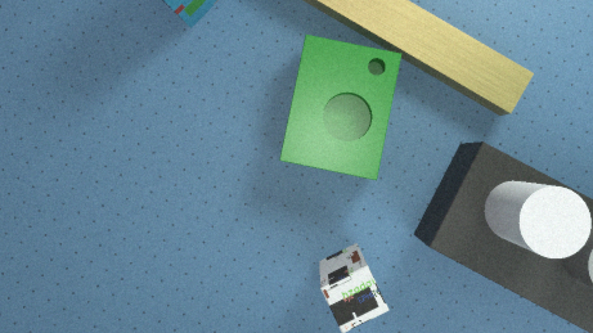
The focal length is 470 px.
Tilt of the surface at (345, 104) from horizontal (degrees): 0°
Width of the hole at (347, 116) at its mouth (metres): 0.033 m
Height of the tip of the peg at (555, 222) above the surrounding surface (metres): 0.050 m
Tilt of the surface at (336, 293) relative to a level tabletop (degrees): 0°
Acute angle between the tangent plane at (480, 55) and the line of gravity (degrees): 90°
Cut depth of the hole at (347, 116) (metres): 0.011 m
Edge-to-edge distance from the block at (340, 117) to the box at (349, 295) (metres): 0.047 m
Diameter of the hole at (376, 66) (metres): 0.012 m
